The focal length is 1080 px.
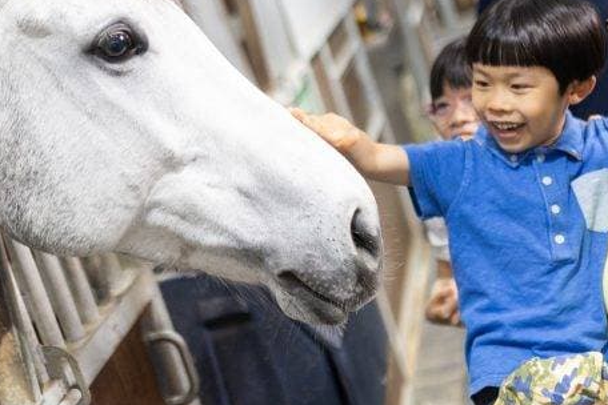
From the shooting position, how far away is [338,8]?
17.9 feet

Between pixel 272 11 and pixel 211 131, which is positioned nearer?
pixel 211 131

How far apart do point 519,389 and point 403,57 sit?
5.78 metres

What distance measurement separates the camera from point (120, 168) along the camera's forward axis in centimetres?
135

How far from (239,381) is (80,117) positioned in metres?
1.09

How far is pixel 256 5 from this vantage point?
12.6 feet

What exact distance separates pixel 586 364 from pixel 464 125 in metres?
1.28

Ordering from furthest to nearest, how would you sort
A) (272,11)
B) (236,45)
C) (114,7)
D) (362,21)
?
1. (362,21)
2. (272,11)
3. (236,45)
4. (114,7)

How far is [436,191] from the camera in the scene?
1.97 m

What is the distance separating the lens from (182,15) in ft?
4.64

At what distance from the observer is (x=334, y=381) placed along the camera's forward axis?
228 centimetres

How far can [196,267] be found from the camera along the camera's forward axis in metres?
1.46

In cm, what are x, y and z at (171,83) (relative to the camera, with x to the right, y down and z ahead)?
(-17, -15, 135)

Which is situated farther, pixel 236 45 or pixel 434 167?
pixel 236 45

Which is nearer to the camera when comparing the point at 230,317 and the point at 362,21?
the point at 230,317

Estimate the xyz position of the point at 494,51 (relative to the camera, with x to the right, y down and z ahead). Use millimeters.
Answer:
(326, -262, 1872)

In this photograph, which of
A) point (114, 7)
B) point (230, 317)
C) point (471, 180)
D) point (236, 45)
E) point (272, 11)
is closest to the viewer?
point (114, 7)

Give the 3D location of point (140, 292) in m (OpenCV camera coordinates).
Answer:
(-0.33, 0.18, 2.16)

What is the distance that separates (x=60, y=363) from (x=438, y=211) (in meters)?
0.75

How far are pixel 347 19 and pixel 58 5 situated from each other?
4.36 meters

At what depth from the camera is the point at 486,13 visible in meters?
1.99

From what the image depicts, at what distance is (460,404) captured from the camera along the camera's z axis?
4.35 meters

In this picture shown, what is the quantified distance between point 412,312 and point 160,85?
3.94 m
